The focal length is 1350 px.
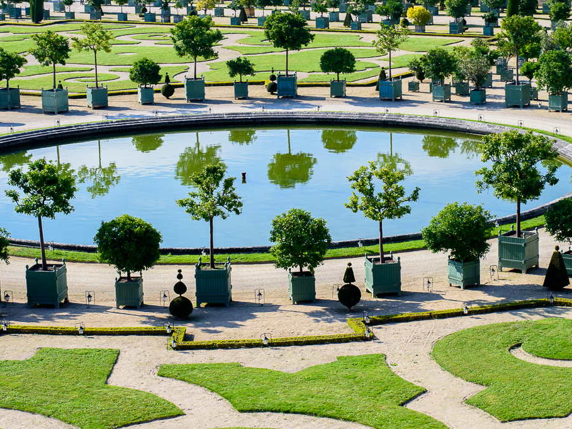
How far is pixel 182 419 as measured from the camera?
27.9 meters

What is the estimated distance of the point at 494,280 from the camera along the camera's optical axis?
121 ft

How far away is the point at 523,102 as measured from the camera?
5989 cm

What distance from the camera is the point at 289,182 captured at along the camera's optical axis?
4927 cm

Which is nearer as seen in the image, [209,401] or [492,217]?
[209,401]

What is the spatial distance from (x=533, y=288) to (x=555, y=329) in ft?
11.9

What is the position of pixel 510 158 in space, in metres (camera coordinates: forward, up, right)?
(37.69, 1.58, 6.31)

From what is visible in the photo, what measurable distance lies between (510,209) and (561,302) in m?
10.2

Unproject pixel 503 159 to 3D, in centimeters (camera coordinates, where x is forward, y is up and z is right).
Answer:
(3814, 156, 620)

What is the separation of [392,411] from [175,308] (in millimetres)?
8347

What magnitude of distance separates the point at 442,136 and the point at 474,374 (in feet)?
91.4

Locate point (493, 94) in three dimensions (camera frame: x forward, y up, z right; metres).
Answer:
(62.45, 5.59, 9.67)

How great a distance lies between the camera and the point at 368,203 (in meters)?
36.9

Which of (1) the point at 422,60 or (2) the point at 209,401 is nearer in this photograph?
(2) the point at 209,401

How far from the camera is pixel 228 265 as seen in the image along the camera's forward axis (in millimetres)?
36392

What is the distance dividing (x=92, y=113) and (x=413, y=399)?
117 ft

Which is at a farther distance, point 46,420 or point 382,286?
point 382,286

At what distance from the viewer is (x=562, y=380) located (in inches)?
1144

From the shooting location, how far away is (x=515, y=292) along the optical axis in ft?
116

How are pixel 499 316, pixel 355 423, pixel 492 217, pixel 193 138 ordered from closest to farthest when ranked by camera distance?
pixel 355 423 → pixel 499 316 → pixel 492 217 → pixel 193 138

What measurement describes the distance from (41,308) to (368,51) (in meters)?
42.8

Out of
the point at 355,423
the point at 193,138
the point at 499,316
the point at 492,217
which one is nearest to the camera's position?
the point at 355,423

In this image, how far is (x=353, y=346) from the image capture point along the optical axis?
104ft
